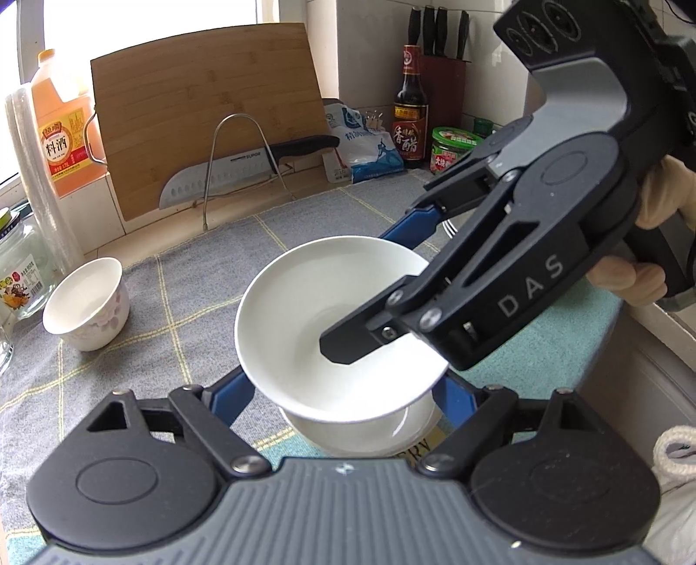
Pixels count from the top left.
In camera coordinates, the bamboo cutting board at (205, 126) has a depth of 15 inches.
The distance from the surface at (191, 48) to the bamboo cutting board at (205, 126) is 5 inches.
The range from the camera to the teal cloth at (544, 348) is 10 inches.
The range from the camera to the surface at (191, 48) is 13 inches.
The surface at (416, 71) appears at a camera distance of 19 inches.
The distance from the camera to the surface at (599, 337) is 10 inches.
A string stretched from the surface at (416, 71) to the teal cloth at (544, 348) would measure 20 inches.
